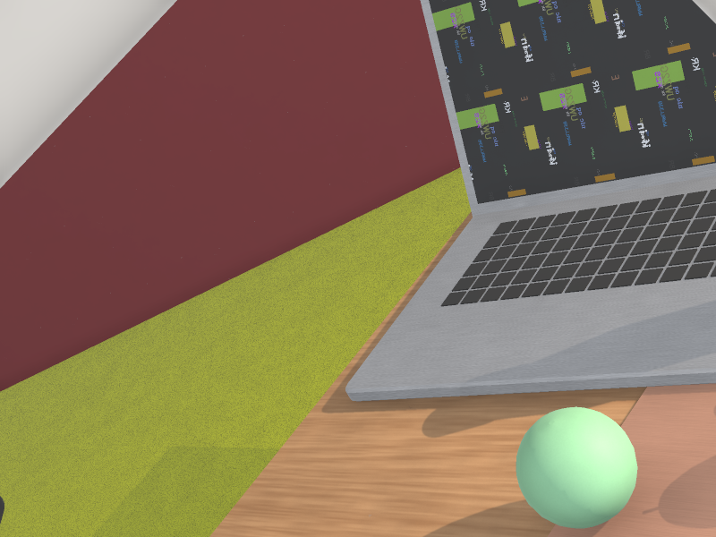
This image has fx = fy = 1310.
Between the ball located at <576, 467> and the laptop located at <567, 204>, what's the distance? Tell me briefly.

About 0.396 m, straight-line.

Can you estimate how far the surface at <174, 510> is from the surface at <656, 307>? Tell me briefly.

roughly 2.025 m

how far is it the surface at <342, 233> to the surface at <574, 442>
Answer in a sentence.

I get 2.868 m.

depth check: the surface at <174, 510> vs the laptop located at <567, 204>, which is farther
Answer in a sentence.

It would be the surface at <174, 510>.

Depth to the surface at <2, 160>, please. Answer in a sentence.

It's about 0.518 m away.

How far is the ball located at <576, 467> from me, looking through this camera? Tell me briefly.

Approximately 0.698 m.

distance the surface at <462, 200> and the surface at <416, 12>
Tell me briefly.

0.492 m or so.

